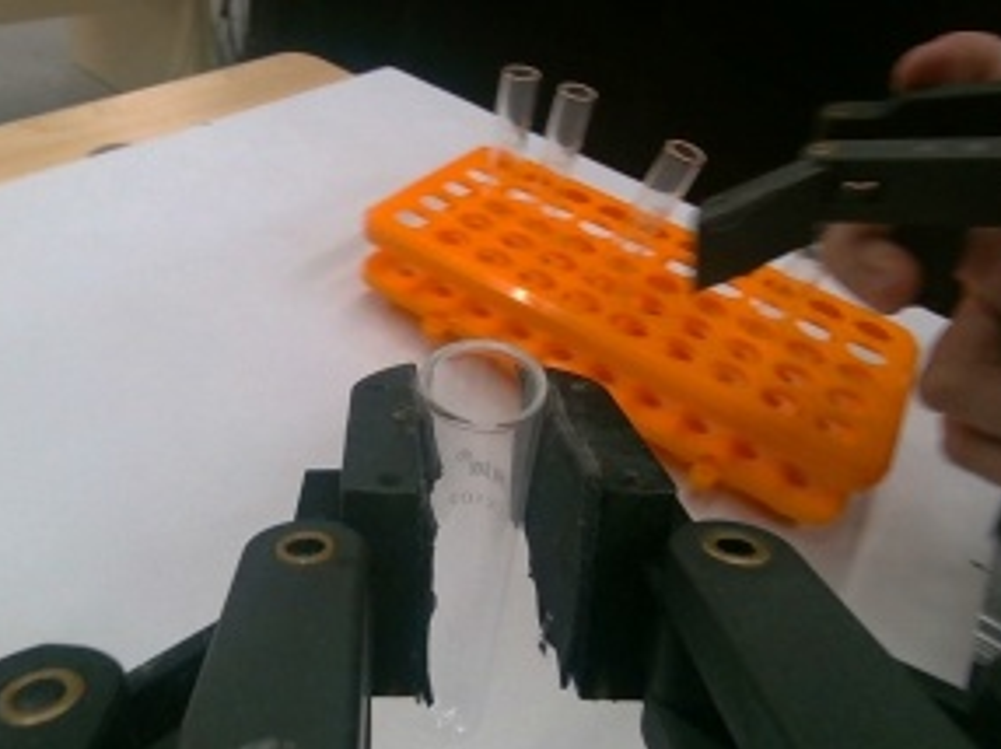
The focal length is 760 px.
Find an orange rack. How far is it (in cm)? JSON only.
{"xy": [757, 372], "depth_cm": 31.4}
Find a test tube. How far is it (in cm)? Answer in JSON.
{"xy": [481, 383], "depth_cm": 10.6}
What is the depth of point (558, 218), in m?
0.38
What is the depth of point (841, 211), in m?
0.20
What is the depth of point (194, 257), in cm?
39.3
